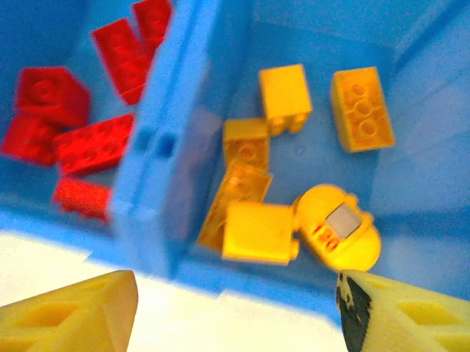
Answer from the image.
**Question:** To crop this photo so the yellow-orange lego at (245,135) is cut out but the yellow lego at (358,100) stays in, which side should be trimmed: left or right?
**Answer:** left

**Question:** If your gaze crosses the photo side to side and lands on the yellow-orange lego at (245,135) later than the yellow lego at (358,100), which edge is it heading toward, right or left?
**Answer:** left

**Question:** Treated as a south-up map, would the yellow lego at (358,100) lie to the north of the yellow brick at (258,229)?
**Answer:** no

